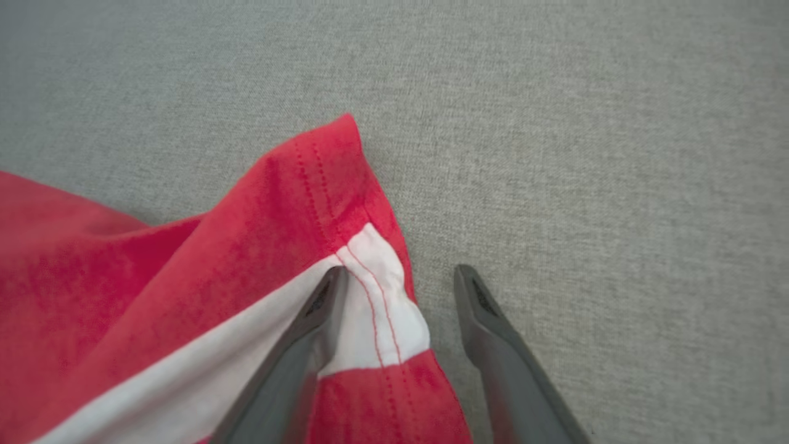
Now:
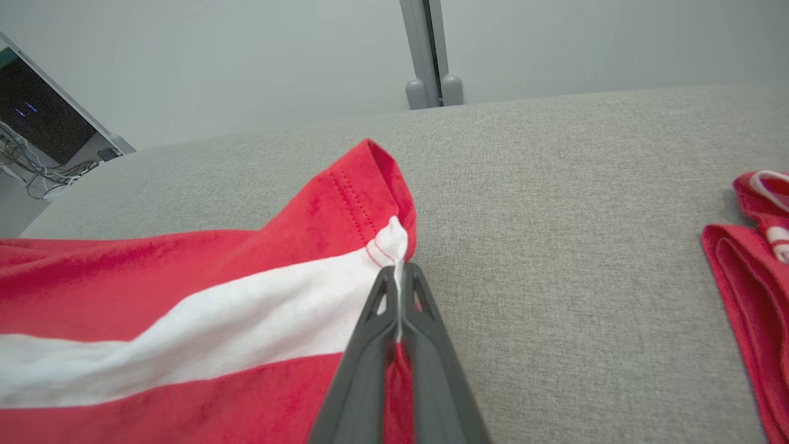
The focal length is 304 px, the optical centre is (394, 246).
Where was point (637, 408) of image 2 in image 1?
out of view
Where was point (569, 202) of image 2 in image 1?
[664, 129]
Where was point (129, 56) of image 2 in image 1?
out of view
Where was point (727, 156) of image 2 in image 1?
out of view
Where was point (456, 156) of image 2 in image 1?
[475, 28]
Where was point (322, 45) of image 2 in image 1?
out of view
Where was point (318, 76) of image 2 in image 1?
out of view
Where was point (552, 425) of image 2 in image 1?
out of view
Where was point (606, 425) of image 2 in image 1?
out of view
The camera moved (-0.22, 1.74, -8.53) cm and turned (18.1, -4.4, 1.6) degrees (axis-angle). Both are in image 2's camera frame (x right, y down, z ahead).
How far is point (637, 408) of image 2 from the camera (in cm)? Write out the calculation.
In image 1: out of view, so can't triangulate
Depth ≈ 12.3 cm
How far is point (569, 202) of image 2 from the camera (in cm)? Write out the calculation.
In image 1: (664, 129)
Lens distortion: too large to triangulate
Depth ≈ 20.2 cm
